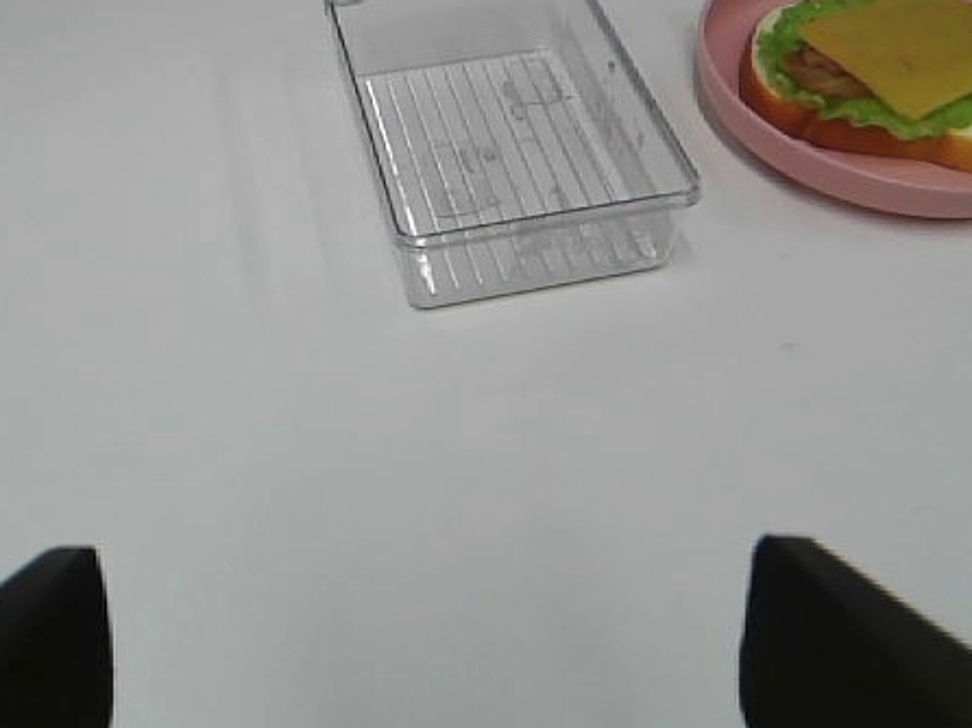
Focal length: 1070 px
how do i move the hand so it points straight at the cheese, left/right and up/down
Right: 21.6 centimeters / up: 2.4 centimeters

How far is the lettuce laterally from where the fingertips are?
Right: 16.2 centimeters

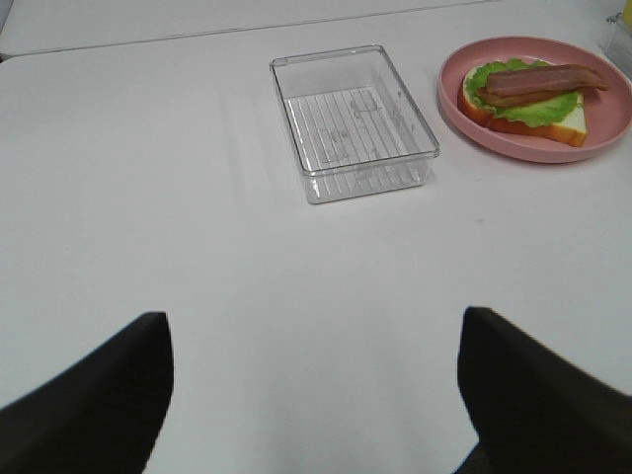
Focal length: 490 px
how do i move the hand so it points straight at the lettuce, left/right and up/down
Right: 21.4 centimeters / up: 0.1 centimeters

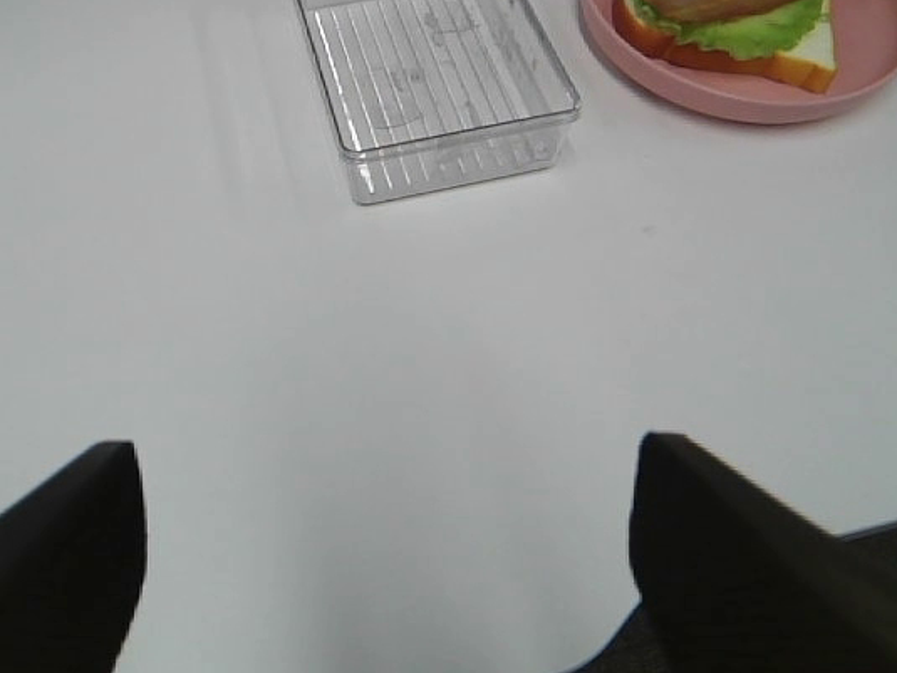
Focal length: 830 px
how do i move the hand so it points straight at the lettuce, left/right and up/down
Right: 19.4 centimeters / up: 3.7 centimeters

